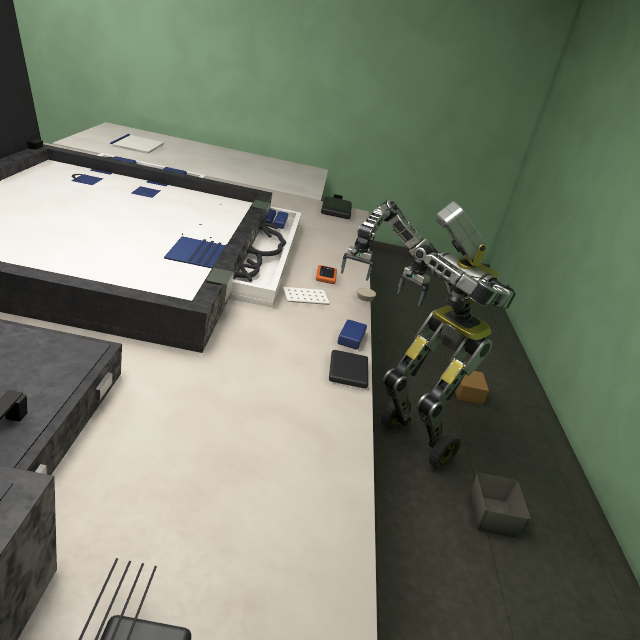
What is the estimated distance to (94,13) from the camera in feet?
17.04

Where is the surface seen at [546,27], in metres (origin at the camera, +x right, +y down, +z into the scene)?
(1.959, -2.530, 4.999)

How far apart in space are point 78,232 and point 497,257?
13.762 ft

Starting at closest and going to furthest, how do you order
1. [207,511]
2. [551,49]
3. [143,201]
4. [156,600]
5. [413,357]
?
[156,600]
[207,511]
[413,357]
[143,201]
[551,49]

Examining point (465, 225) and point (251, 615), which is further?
point (465, 225)

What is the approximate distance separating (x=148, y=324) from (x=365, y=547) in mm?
1193

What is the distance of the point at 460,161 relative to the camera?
18.254 ft

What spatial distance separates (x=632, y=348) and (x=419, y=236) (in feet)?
4.49

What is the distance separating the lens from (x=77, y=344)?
6.381 feet

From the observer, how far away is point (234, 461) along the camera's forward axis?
5.894 ft

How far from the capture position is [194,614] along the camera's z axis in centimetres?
133.5

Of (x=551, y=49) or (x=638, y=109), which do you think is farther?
(x=551, y=49)

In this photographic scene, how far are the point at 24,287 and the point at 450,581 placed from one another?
2.13 m

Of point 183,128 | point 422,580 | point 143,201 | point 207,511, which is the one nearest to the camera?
point 207,511

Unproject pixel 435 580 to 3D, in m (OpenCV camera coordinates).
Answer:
(0.496, 1.120, 2.484)

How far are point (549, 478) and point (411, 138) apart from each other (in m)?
3.48

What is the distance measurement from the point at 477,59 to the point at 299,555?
192.38 inches

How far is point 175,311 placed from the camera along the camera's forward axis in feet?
7.26

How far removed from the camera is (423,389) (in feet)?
12.48

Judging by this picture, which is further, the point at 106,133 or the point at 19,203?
the point at 106,133

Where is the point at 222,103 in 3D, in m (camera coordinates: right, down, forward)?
(-0.923, -2.050, 5.471)

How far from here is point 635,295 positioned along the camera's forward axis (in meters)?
3.20

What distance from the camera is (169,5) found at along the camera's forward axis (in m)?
5.12
